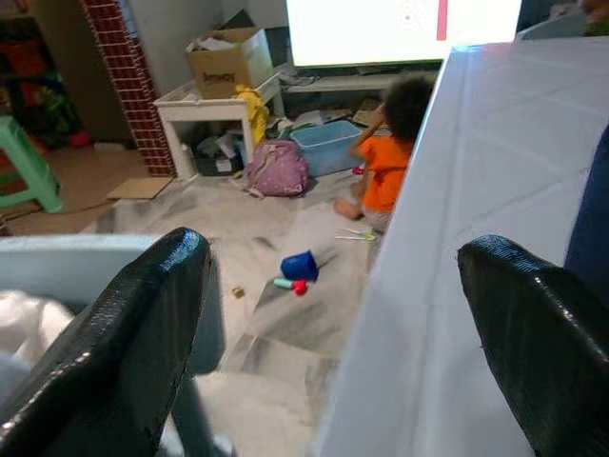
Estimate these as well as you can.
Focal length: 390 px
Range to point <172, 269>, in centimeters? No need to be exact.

I'd say 8 centimeters.

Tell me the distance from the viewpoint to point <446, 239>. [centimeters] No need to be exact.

I'd estimate 24 centimeters.

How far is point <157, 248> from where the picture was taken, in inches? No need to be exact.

It's 3 inches away.

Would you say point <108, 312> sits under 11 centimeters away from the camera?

yes

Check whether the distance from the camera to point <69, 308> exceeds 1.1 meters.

no

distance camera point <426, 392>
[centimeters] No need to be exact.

Approximately 16 centimeters.

